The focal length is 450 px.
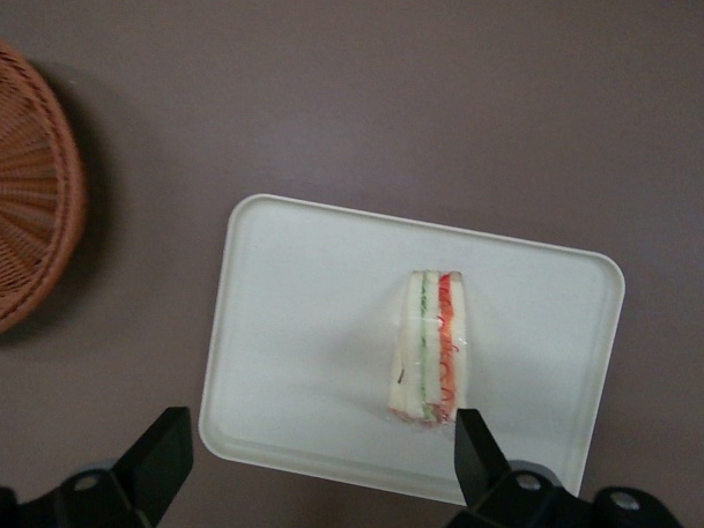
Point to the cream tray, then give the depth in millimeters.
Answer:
[288,335], 435 millimeters

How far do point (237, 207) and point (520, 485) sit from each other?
14.75 inches

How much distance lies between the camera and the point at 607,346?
0.414 meters

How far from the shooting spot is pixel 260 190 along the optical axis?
431 millimetres

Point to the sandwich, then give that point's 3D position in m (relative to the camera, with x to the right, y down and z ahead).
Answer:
[430, 347], at (0.065, 0.068, 0.366)

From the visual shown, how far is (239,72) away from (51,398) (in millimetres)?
376

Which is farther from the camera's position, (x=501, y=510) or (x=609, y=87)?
(x=609, y=87)

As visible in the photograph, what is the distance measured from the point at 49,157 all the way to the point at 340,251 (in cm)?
28.4

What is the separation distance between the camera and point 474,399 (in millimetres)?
425

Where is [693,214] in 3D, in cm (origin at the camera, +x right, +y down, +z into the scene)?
(31.4, -4.6, 40.5)

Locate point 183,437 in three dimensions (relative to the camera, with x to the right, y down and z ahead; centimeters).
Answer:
(-5.4, 5.6, 14.3)

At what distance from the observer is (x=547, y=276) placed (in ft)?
1.360

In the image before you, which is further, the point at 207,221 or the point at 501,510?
the point at 207,221

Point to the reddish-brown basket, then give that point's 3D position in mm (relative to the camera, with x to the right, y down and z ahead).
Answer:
(21, 207), at (-314, -54, 430)

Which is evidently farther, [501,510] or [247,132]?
[247,132]

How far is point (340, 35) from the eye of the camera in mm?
419

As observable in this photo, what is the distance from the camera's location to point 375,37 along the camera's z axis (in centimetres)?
41.7

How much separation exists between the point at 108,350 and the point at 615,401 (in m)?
0.498

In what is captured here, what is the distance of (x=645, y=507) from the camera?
0.296ft

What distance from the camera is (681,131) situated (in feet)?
1.321
